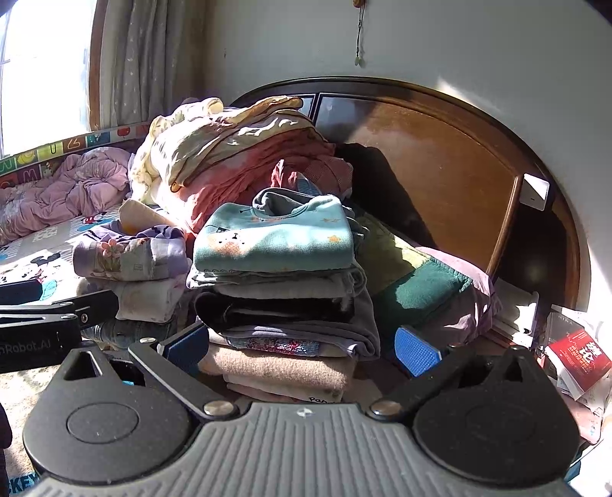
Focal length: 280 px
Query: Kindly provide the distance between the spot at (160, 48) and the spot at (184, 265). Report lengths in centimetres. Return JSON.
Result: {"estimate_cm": 168.7}
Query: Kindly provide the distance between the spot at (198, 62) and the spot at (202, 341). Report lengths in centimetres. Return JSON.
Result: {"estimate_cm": 205.9}
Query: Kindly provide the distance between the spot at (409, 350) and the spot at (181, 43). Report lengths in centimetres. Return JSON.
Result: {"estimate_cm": 205.4}
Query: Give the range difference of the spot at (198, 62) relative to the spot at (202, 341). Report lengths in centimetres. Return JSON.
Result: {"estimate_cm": 138.6}
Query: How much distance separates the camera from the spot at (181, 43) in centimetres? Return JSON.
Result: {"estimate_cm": 133.1}
